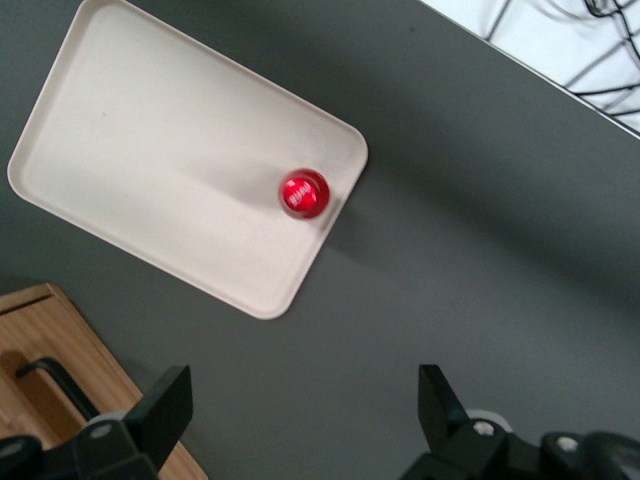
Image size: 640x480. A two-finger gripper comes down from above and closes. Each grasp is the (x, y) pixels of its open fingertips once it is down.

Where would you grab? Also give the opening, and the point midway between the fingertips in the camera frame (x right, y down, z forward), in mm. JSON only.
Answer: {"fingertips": [[304, 160], [304, 229]], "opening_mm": 74, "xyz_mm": [-22, -49, 422]}

